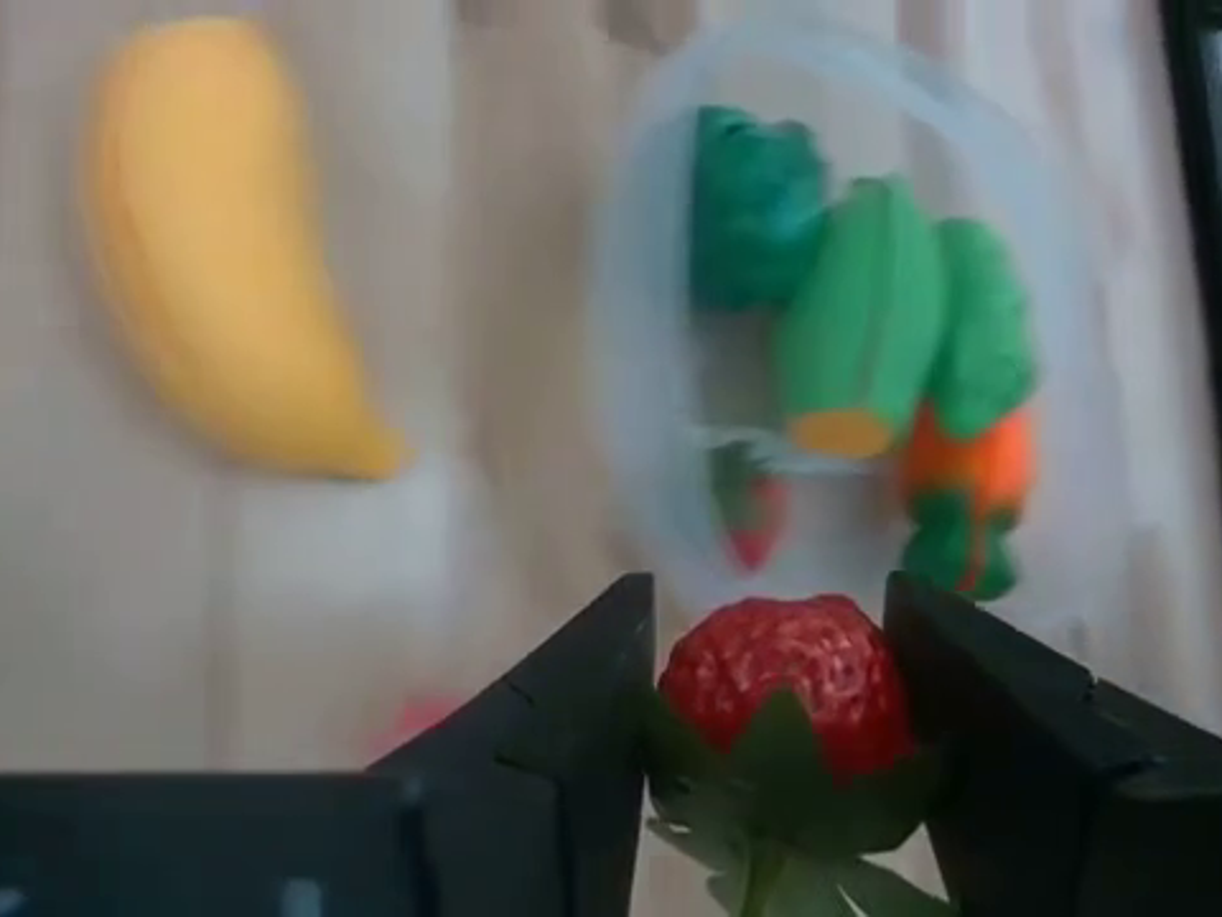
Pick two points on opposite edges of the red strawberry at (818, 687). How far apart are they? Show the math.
Real size ~ 2.6 cm
Edge pixels: (668, 698), (902, 682)
Size in the image = sqrt((902 - 668)**2 + (698 - 682)**2) = 235 px
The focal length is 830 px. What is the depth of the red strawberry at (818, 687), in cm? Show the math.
Depth = focal length * real size / size in the image = 830 * 2.6 / 235 = 9.2 cm
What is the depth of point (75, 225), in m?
0.158
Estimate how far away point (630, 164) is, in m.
0.185
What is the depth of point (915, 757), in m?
0.086
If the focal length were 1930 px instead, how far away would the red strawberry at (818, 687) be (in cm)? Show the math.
Depth = focal length * real size / size in the image = 1930 * 2.6 / 235 = 21.4 cm
